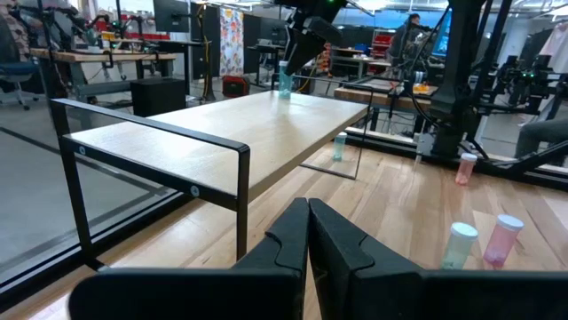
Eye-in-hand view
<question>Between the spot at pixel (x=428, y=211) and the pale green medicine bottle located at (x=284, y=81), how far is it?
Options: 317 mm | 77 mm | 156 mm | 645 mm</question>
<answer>317 mm</answer>
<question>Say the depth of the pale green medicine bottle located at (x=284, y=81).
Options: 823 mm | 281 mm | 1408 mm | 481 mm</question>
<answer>481 mm</answer>
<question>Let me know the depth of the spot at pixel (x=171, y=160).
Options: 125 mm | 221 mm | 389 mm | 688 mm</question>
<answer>221 mm</answer>
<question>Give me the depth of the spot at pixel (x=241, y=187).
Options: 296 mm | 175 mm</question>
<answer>175 mm</answer>
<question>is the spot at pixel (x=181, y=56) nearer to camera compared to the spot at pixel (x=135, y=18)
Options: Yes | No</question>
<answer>No</answer>
